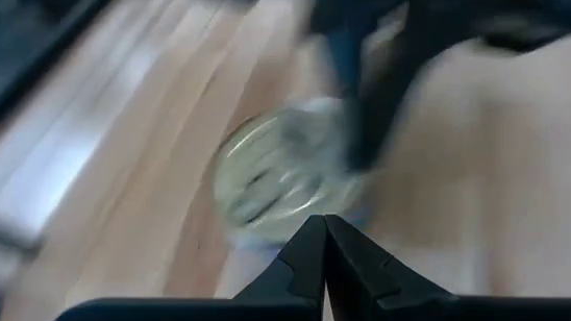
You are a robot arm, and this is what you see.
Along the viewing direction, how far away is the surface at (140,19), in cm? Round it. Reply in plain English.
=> Its depth is about 45 cm.
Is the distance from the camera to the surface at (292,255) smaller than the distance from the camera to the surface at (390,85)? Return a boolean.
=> True
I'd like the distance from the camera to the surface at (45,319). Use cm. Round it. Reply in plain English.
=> It's 21 cm away.
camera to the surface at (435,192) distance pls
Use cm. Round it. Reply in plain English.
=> Around 18 cm.
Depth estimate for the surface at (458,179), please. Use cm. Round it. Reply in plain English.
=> It's 18 cm away.
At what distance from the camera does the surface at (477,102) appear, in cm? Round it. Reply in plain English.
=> 21 cm or so.
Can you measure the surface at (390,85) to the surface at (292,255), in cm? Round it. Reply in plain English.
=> Somewhere around 11 cm.
